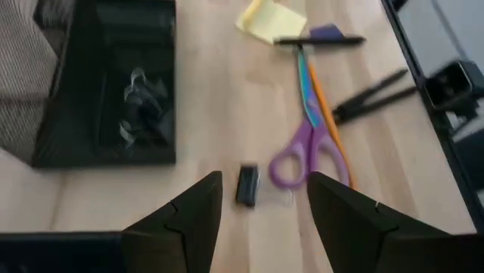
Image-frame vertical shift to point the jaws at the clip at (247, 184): Down
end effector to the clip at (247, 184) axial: 90 mm
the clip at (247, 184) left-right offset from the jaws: 7 mm to the left
